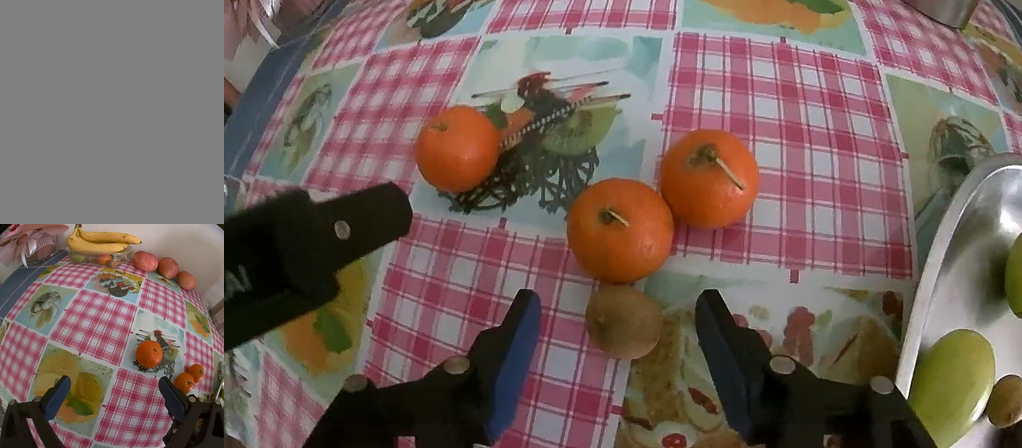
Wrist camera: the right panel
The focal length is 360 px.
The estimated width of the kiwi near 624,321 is 2.5 centimeters.
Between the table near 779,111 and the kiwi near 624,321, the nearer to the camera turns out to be the kiwi.
